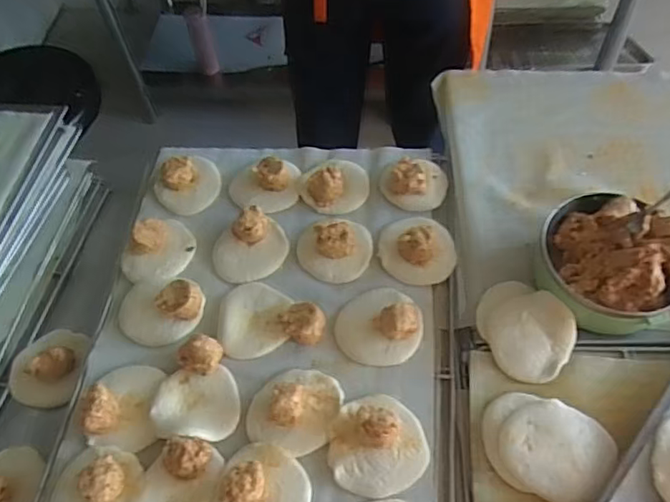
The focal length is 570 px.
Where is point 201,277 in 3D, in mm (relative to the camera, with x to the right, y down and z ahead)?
(-155, 30, 662)

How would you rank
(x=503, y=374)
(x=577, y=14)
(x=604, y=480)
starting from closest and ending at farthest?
(x=604, y=480) < (x=503, y=374) < (x=577, y=14)

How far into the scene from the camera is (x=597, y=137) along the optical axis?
0.734 meters

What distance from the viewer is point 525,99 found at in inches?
30.14

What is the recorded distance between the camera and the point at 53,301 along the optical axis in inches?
28.45

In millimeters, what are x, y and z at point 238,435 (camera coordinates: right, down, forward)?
(-96, 183, 561)

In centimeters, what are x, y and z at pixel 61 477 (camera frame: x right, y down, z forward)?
(-26.5, 22.0, 55.1)

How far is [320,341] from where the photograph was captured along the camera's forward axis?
1.993 feet

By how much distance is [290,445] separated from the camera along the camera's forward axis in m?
0.552

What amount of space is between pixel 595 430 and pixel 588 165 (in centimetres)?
33.7

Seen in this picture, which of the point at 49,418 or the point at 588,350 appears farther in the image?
the point at 49,418

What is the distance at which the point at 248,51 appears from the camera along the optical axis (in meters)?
1.837

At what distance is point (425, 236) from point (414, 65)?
65.4cm

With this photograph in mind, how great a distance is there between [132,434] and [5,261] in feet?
0.910

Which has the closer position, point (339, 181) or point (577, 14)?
point (339, 181)

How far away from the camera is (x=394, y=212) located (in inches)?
27.38

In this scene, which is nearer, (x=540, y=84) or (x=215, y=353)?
(x=215, y=353)

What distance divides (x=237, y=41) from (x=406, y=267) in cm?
142.1

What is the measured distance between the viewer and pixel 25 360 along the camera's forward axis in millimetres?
642

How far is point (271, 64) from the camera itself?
6.042 feet

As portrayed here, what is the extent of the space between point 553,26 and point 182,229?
4.877 ft

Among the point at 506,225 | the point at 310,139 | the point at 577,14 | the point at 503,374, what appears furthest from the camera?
the point at 577,14

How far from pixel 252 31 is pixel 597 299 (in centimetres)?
161.9
